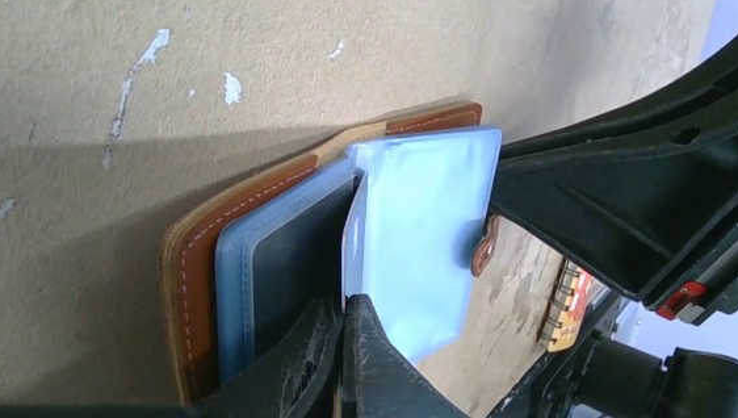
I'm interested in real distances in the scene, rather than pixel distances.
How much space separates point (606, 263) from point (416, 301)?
75 mm

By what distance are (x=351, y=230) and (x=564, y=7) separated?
0.18 m

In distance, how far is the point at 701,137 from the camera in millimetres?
177

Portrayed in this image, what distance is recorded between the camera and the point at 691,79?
0.20 meters

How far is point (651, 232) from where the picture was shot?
0.670 feet

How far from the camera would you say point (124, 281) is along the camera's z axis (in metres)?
0.12

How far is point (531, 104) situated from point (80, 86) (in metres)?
0.22

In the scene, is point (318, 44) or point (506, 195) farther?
point (506, 195)

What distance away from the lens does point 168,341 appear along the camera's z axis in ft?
0.44

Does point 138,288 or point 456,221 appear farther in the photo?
point 456,221

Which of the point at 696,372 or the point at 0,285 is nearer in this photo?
the point at 0,285

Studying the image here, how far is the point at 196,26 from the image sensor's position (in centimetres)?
11.9

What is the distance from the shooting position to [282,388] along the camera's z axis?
84 millimetres

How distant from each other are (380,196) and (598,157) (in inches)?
3.13

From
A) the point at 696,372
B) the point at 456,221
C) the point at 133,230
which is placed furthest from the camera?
the point at 696,372

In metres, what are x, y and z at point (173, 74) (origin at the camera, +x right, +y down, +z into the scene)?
(-0.041, -0.028, 0.118)

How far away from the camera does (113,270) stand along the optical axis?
120 millimetres

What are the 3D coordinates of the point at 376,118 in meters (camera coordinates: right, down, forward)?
(0.002, -0.028, 0.178)

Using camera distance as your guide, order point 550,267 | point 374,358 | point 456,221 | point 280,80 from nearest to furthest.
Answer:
point 374,358 → point 280,80 → point 456,221 → point 550,267

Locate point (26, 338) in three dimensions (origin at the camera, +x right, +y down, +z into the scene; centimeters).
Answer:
(-6.7, 2.5, 11.0)

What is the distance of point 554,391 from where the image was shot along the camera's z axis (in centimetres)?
44.2

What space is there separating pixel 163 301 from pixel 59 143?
0.142 feet
